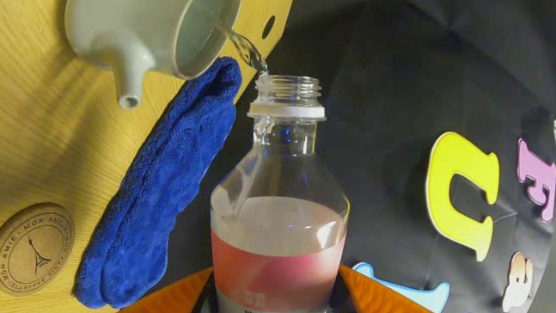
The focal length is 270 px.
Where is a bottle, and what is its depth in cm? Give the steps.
Pixel: (279, 205)
Edge pixels: (211, 224), (346, 224)
Span in pixels = 346 - 211 = 135 px
Actual span ≈ 4.8 cm
Depth = focal length · actual span / span in pixels = 270 · 4.8 / 135 = 9.6 cm
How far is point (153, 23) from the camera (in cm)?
8.6
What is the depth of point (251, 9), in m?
0.353
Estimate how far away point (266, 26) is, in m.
0.478
